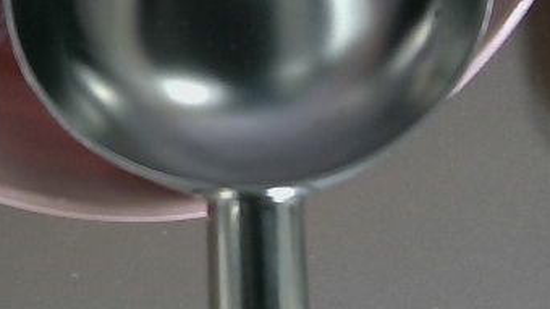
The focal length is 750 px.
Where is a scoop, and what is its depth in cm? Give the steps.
Location: (236, 42)
Opposite edges: (47, 106), (456, 85)
Size in the image = sqrt((456 - 47)**2 + (106 - 85)**2) = 410 px
Actual size ~ 7.7 cm
Depth = focal length * actual size / size in the image = 750 * 7.7 / 410 = 14.1 cm
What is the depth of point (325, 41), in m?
0.144
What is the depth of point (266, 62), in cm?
14.3
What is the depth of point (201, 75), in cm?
14.3
